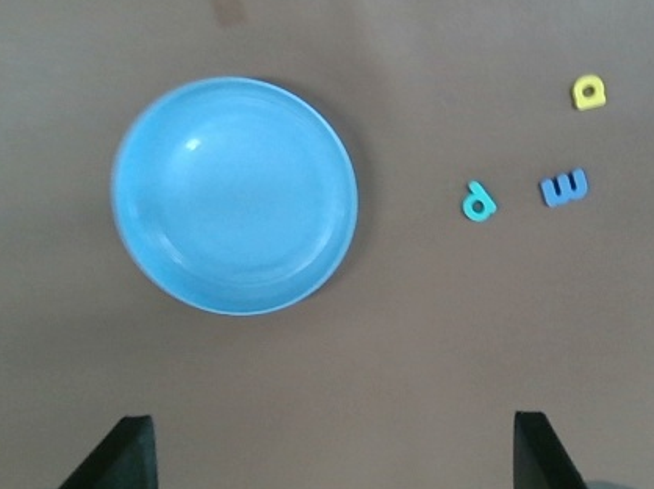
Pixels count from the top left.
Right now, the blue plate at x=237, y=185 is 36.8 cm from the gripper tips.
